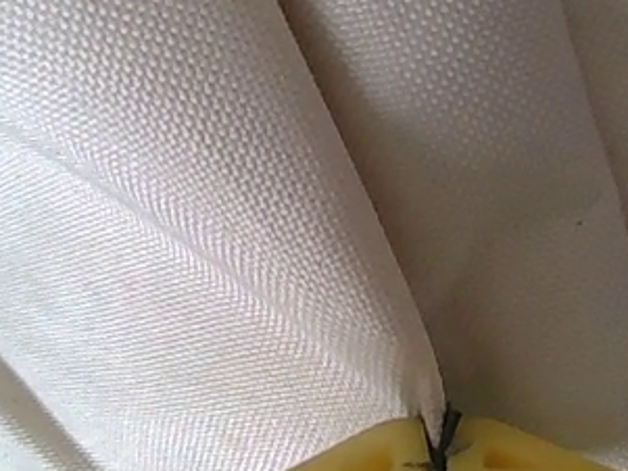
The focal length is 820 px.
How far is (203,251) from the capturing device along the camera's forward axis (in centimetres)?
10.1

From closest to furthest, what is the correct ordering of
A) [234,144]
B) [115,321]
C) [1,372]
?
[234,144] < [115,321] < [1,372]

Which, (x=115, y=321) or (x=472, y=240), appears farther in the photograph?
(x=115, y=321)

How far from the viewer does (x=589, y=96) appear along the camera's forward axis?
0.308 ft

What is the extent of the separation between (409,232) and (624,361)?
0.102 feet

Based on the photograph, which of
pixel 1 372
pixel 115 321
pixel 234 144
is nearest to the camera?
pixel 234 144

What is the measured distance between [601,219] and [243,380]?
0.051m

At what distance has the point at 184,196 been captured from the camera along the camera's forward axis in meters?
0.095

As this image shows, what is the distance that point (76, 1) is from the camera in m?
0.086

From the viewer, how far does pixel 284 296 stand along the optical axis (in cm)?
9.9

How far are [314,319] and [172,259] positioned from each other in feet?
0.069

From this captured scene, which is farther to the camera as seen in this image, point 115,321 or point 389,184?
point 115,321

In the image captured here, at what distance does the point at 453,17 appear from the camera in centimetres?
8.4

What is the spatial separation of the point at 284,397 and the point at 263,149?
0.119ft

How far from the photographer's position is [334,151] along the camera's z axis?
91mm

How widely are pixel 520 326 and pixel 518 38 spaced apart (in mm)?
35

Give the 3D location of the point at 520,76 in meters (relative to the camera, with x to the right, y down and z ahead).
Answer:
(0.023, -0.018, 0.087)

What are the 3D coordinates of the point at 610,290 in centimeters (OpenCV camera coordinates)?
(3.6, 0.7, 9.6)

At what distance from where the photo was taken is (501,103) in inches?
3.46

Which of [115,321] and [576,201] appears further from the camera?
[115,321]

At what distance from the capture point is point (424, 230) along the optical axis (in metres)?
0.096

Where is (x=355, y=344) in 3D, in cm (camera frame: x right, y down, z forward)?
(0.5, 1.3, 9.8)
